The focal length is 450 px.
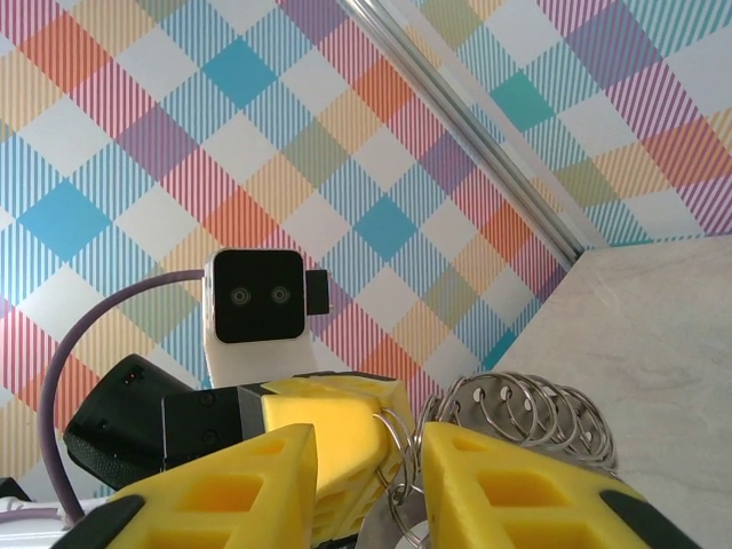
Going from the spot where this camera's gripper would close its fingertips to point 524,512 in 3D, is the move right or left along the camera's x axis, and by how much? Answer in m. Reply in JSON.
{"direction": "right", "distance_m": 0.020}

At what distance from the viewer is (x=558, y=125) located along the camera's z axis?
27.39 inches

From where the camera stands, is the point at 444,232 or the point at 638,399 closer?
the point at 638,399

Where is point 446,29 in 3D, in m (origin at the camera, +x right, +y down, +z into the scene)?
(0.138, -0.395, 0.714)

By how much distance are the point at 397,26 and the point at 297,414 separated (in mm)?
813

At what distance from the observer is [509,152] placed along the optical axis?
2.708ft

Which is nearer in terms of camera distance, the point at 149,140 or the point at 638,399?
the point at 638,399

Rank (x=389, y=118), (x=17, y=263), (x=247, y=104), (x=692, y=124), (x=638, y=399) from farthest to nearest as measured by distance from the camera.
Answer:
(x=389, y=118)
(x=247, y=104)
(x=17, y=263)
(x=692, y=124)
(x=638, y=399)

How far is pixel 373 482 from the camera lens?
12.5cm

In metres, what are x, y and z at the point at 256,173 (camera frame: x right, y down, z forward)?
(-0.168, -0.167, 0.729)

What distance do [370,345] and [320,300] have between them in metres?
0.565

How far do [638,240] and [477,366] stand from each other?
350 mm

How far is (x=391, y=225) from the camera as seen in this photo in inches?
31.23

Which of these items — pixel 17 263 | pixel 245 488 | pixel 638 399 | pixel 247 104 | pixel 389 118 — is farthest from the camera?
pixel 389 118

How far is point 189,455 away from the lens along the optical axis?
166mm

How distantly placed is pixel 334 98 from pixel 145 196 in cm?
34.8

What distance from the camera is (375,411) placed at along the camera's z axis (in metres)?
0.122

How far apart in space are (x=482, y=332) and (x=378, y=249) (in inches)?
10.02

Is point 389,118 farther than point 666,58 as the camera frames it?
Yes

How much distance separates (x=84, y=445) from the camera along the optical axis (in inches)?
8.69

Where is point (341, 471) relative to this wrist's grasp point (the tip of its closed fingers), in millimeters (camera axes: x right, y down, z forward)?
(-7, 17, 27)

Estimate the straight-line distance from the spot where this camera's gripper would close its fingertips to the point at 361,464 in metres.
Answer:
0.030

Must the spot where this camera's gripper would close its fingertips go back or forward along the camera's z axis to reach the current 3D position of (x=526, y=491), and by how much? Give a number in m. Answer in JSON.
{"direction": "back", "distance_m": 0.022}

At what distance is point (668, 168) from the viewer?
613 millimetres

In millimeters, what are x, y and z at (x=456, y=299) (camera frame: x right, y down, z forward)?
(177, 42, 826)

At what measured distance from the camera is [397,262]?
0.793m

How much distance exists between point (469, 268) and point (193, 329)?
492 millimetres
